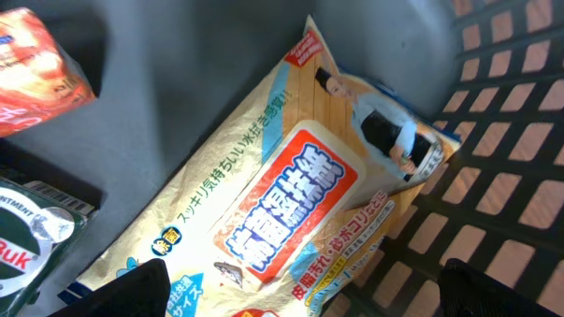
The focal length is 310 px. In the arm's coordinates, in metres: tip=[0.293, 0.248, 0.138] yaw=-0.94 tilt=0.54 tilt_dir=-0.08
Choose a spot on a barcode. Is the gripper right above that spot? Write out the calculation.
Barcode: pixel (71, 202)
Where the gripper would land: (248, 221)
Error right in the image ≈ -0.092 m
Error up in the image ≈ 0.010 m
Image right, in the arm's axes = (cos(yaw), sin(yaw)) = (cos(-0.94), sin(-0.94)) = (0.590, -0.808)
Image up, in the arm's axes = (-sin(yaw), cos(yaw)) = (0.808, 0.590)
Move = error right × image right + error up × image up = -0.092 × (0.590, -0.808) + 0.010 × (0.808, 0.590) = (-0.046, 0.080) m
Goal = tip + move = (0.293, 0.248) + (-0.046, 0.080) = (0.247, 0.328) m
Length of the move = √((-0.046)² + 0.080²) = 0.092 m
Lined up (within 0.02 m)? 0.092 ≥ 0.02, so no
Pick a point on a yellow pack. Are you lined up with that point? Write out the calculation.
Yellow pack: pixel (265, 223)
Where the gripper would land: (248, 221)
Error right in the image ≈ 0.009 m
Error up in the image ≈ -0.001 m
Image right, in the arm's axes = (cos(yaw), sin(yaw)) = (cos(-0.94), sin(-0.94)) = (0.590, -0.808)
Image up, in the arm's axes = (-sin(yaw), cos(yaw)) = (0.808, 0.590)
Move = error right × image right + error up × image up = 0.009 × (0.590, -0.808) + (-0.001) × (0.808, 0.590) = (0.005, -0.008) m
Goal = tip + move = (0.293, 0.248) + (0.005, -0.008) = (0.298, 0.240) m
Length of the move = √(0.005² + (-0.008)²) = 0.009 m
Lined up (within 0.02 m)? 0.009 < 0.02, so yes
